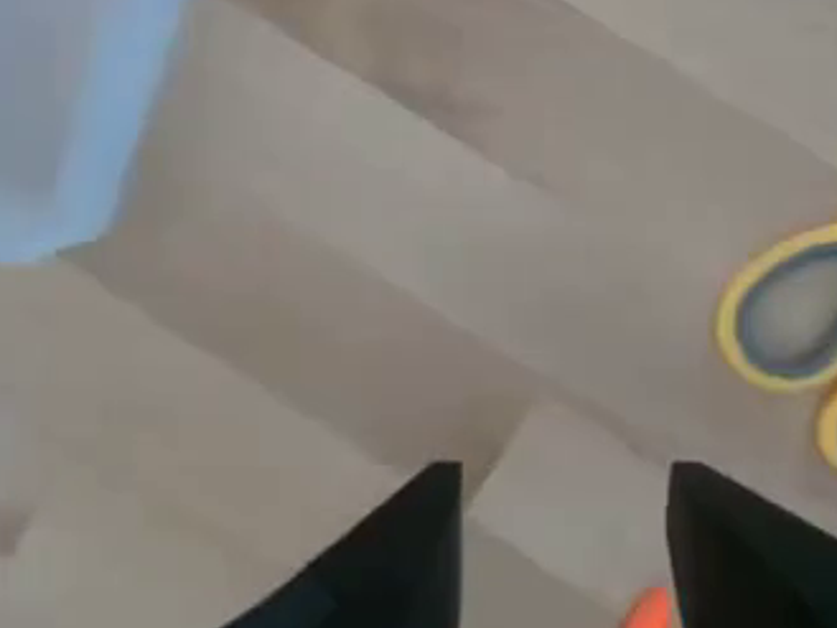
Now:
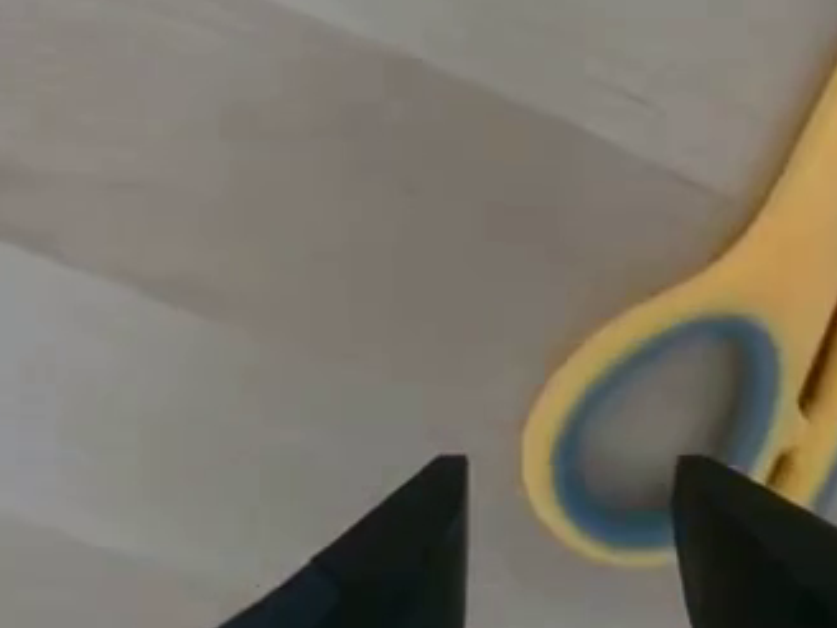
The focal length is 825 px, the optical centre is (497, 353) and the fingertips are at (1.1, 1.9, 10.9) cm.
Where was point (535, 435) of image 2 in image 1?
[728, 306]
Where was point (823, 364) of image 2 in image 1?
out of view
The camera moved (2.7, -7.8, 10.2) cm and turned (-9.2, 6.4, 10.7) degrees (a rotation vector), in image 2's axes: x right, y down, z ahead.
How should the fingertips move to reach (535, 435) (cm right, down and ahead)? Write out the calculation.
Match in image 1: (728, 306)
Lens distortion: small
With the camera's turn undone = (728, 306) rotated by (9.2, -6.4, -10.7) degrees = (611, 140)
Parallax in y = 140 - 435 = -295 px
Pixels from centre = 140 - 353 = -213 px
Depth = (focal length * move down - pixels from centre * move ahead) / parallax = (825 * (-7.8) - (-213) * 10.2) / (-295) = (-6435 - (-2172.6)) / (-295) = -4262.4 / (-295) = 14.4 cm
Right of the camera = (x - centre x) * depth / focal length = (535 - 497) * 14.4 / 825 = 0.7 cm
Down from the camera = (y - centre y) * depth / focal length = (435 - 353) * 14.4 / 825 = 1.4 cm
From the fingertips = (right, down, depth) - fingertips = (0.7, 1.4, 14.4) - (1.1, 1.9, 10.9) = (-0.4, -0.5, 3.5) cm
Between the fingers? no
